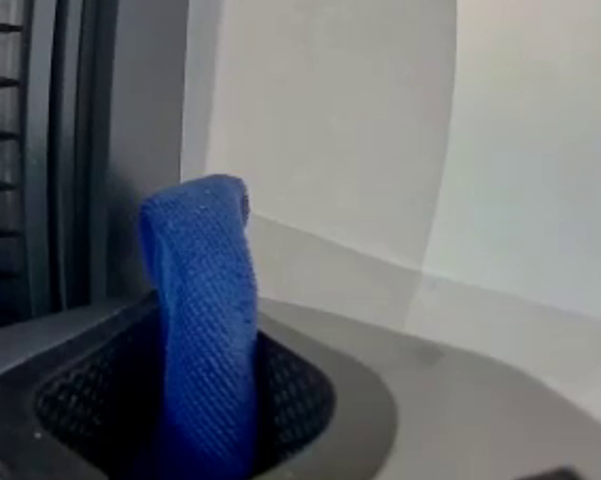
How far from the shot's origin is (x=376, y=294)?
123 mm

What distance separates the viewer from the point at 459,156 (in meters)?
0.099

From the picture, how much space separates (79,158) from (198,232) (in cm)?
4.2

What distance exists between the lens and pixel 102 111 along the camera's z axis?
0.234 ft

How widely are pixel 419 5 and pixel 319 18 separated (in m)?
0.032

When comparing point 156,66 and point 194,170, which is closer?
point 156,66

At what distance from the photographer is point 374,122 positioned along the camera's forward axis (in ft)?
0.332

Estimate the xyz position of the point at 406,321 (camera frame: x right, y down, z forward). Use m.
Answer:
(0.038, 0.030, 0.123)

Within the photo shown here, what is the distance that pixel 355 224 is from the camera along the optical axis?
115 mm

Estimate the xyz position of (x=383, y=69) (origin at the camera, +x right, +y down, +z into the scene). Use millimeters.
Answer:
(29, -51, 94)

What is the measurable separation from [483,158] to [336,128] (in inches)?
1.84

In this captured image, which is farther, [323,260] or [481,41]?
[323,260]

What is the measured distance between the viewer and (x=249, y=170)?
4.69 inches

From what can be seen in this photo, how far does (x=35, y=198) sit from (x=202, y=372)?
65mm

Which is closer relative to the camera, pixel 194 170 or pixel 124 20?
pixel 124 20

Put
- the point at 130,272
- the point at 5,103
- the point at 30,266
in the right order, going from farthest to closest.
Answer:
the point at 130,272 → the point at 30,266 → the point at 5,103

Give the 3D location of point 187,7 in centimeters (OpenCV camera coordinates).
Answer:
(-3.4, -7.7, 8.3)

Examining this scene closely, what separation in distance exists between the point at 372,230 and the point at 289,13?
7.9cm

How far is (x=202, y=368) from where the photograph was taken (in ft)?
0.246

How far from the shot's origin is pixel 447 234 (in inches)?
4.27

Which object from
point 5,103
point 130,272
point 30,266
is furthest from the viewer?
point 130,272

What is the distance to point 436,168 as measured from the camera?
10.2cm

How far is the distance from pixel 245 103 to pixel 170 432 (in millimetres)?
106
